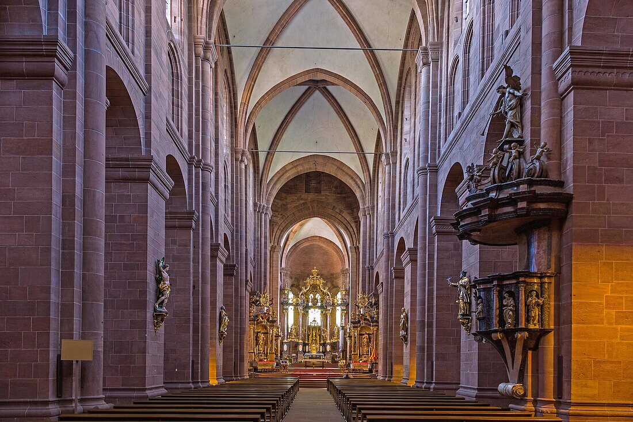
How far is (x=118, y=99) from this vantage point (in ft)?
47.8

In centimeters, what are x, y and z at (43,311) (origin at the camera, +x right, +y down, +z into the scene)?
(-363, 134, 998)

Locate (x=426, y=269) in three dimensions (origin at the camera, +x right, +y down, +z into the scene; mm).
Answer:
(3299, 1749, 22594)

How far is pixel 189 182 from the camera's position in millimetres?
22000

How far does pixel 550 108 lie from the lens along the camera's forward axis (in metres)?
11.9

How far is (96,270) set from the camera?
1136 centimetres

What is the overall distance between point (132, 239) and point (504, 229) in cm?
731

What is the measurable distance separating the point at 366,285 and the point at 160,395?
3140 cm

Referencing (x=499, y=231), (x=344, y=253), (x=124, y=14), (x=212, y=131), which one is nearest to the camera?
(x=499, y=231)

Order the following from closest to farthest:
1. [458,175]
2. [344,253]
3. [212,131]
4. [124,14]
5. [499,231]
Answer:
1. [499,231]
2. [124,14]
3. [458,175]
4. [212,131]
5. [344,253]

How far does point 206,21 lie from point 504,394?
1643cm

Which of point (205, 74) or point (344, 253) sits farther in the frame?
point (344, 253)

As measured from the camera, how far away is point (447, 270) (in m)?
21.6

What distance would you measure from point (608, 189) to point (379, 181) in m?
30.4

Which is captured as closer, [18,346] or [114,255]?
[18,346]

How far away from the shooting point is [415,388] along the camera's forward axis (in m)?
22.5

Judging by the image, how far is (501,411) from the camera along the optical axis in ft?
37.7

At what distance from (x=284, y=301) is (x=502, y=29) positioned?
49.2 meters

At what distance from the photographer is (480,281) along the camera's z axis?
12.3 metres

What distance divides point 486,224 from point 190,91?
43.1ft

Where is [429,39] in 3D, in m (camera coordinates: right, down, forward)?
(3.62, -5.50, 24.06)

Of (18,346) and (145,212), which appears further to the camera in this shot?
(145,212)

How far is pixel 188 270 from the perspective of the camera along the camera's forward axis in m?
21.5
